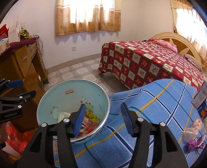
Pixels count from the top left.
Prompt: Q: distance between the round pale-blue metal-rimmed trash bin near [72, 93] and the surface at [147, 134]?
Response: 30.8 cm

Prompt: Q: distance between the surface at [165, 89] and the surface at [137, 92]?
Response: 11.3 cm

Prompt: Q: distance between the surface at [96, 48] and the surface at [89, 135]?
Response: 191.2 cm

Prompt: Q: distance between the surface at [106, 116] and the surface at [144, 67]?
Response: 60.7 cm

